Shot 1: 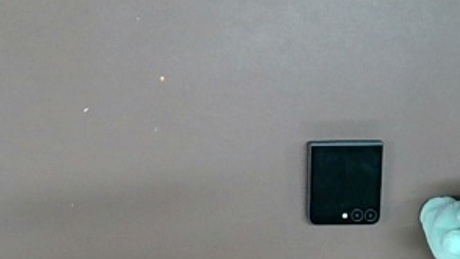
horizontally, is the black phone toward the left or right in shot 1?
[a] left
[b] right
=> b
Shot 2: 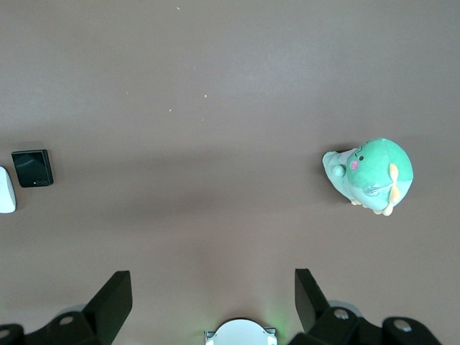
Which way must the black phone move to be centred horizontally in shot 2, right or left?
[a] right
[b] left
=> a
